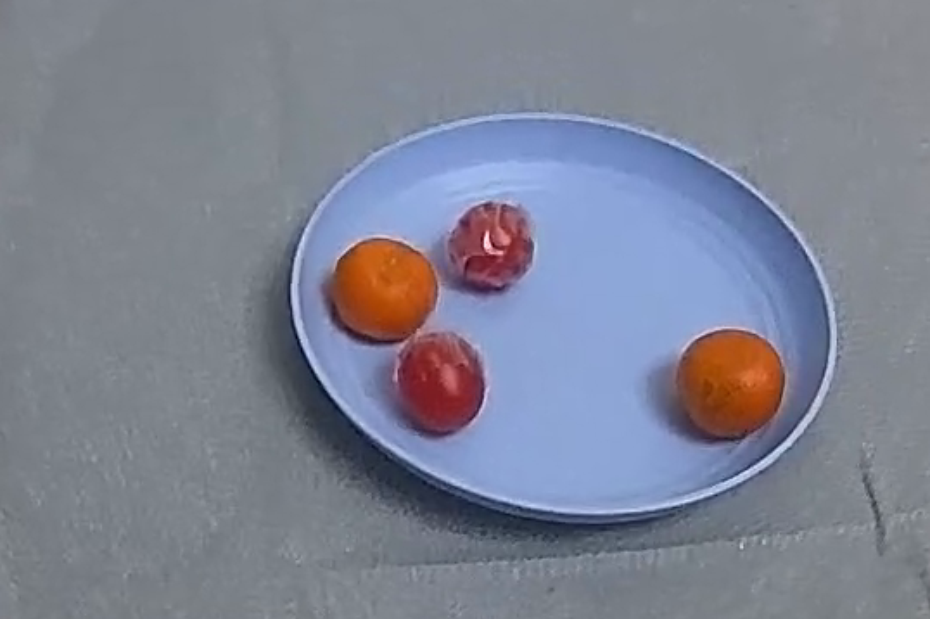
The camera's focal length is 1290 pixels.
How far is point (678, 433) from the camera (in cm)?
44.2
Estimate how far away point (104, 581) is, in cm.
41.9
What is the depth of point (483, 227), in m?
0.48
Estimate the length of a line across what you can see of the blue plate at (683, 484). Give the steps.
Physical span: about 20.3 cm
Opposite edges: (291, 290), (836, 348)
Apparent span = sqrt((836 - 291)^2 + (348 - 290)^2) = 548 px
